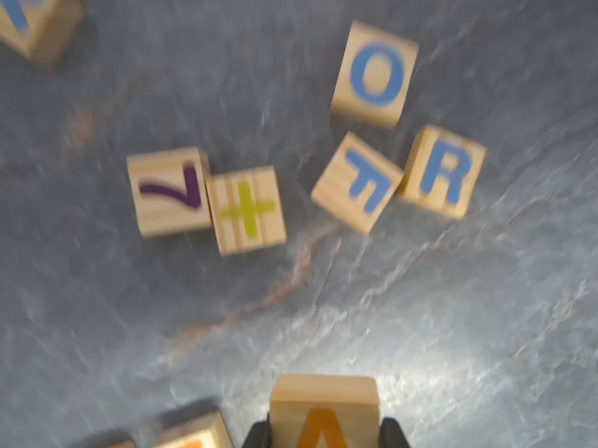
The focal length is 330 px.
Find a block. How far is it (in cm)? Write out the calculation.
Position in the image: (322, 408)
Opposite edges: (272, 437), (378, 440)
Size in the image = sqrt((378 - 272)^2 + (440 - 437)^2) = 106 px
Real size ≈ 2.7 cm
Distance = focal length * real size / size in the image = 330 * 2.7 / 106 = 8.4 cm
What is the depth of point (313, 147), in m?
0.150
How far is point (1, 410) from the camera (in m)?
0.153
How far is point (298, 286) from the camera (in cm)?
15.6
